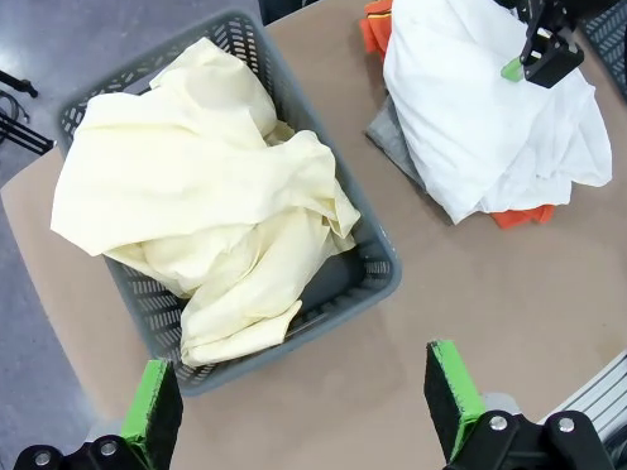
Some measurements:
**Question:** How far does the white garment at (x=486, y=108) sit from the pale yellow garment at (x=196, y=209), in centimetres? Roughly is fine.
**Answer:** Around 30 cm.

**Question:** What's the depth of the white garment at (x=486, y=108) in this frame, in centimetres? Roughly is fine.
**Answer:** Around 43 cm.

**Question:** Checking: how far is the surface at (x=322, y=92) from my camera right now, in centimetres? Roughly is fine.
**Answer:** Around 52 cm.

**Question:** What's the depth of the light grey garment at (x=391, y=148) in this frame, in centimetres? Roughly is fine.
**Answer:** Around 50 cm.

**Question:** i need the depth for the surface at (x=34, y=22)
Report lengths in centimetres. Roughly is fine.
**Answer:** Around 143 cm.

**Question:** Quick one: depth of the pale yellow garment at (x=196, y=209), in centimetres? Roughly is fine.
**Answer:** Around 34 cm.

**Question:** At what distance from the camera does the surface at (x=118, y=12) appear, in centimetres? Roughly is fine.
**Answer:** Around 144 cm.

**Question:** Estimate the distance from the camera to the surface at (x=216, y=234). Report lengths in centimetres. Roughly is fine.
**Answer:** Around 35 cm.

